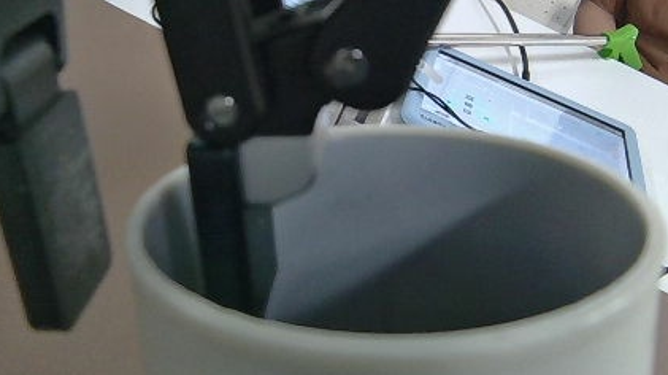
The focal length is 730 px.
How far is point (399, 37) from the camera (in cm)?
10.8
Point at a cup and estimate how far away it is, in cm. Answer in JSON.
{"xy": [406, 374], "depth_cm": 8.8}
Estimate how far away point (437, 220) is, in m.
0.153
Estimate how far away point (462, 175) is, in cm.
15.0
